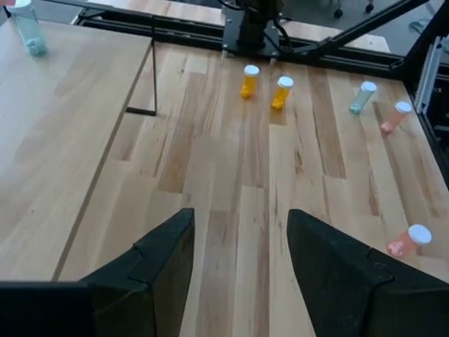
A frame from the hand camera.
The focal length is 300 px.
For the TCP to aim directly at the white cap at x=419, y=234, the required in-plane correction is 25 centimeters right and 16 centimeters down.
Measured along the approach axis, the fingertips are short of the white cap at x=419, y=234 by 25 centimeters.
